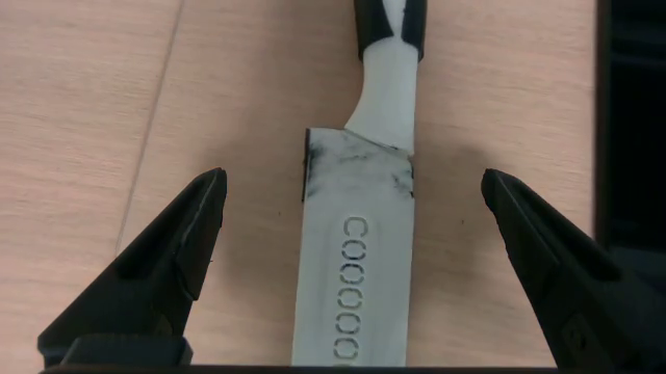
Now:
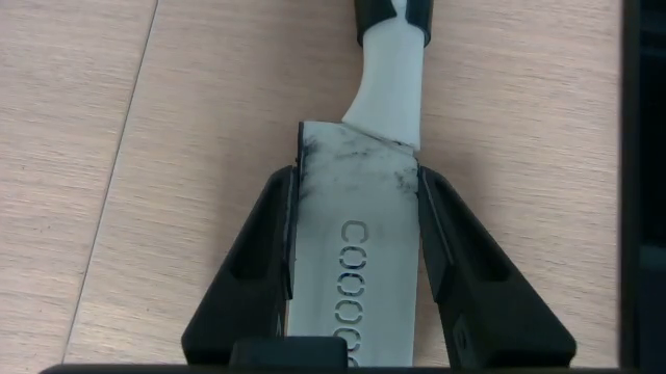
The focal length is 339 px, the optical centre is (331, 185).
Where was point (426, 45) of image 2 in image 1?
[419, 61]
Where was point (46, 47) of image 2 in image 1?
[78, 61]
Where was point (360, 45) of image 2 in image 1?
[360, 60]
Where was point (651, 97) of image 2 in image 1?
[622, 107]
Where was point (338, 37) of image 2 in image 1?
[341, 53]
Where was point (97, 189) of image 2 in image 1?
[123, 189]
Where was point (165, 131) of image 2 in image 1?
[185, 137]
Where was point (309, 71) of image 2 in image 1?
[315, 83]
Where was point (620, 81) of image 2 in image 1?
[594, 93]
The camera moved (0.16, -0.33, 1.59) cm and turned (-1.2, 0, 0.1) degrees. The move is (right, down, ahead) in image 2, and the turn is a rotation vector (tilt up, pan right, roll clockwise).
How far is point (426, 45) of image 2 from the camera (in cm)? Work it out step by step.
Match in image 1: (419, 61)
Lens distortion: small
With the camera's turn undone = (419, 61) rotated by (1.2, 0, -0.1) degrees = (419, 53)
Parallax in y = 53 − 45 = 8 px, too small to triangulate
Estimated depth ≈ 15.2 cm
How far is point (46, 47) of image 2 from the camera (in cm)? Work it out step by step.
Match in image 1: (78, 61)
Lens distortion: small
With the camera's turn undone = (78, 61) rotated by (1.2, 0, -0.1) degrees = (76, 53)
Parallax in x = 76 − 46 = 30 px
Pixels from centre = 76 − 331 = -255 px
Depth = (focal length × move right − pixels from centre × move ahead) / parallax = (339 × 0.16 − (-255) × 1.59) / 30 = (54.24 − (-405.45)) / 30 = 459.69 / 30 = 15.3 cm
